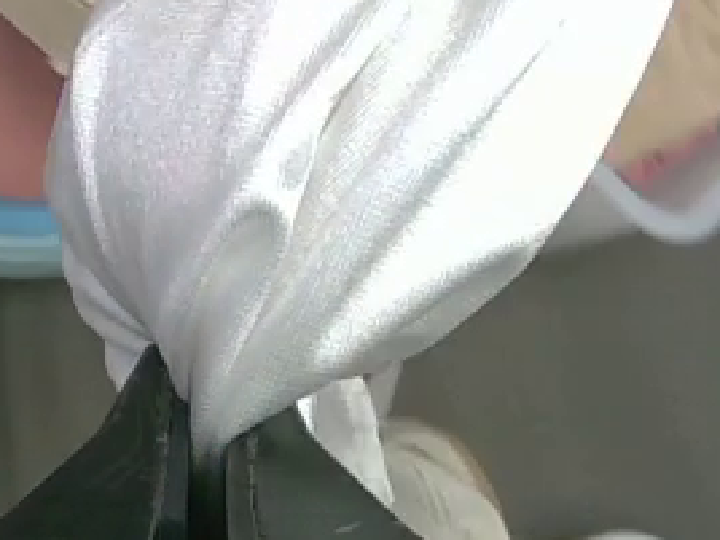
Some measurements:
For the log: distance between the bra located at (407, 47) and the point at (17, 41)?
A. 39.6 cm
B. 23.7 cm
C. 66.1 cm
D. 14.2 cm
A
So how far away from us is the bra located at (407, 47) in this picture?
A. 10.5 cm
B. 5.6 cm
A
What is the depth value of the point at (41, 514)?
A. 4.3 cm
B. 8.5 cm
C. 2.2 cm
B
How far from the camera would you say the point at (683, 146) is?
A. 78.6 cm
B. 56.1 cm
B
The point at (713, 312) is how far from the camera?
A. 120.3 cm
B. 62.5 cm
B
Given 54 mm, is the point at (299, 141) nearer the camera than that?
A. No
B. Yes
A
